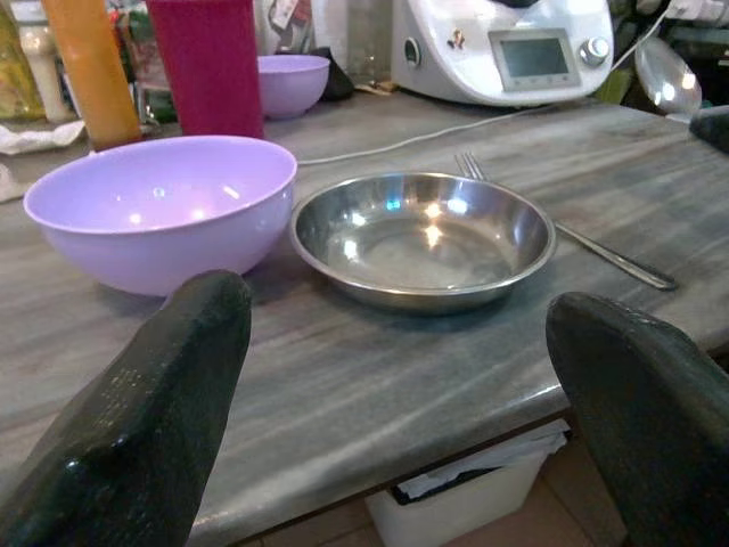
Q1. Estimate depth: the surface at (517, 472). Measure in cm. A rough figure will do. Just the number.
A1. 82

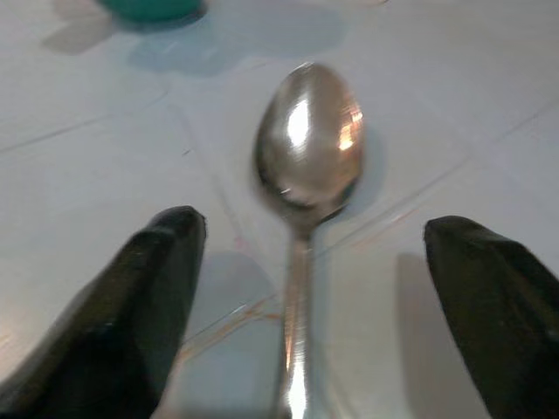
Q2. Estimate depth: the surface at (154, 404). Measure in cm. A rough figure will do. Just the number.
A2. 7

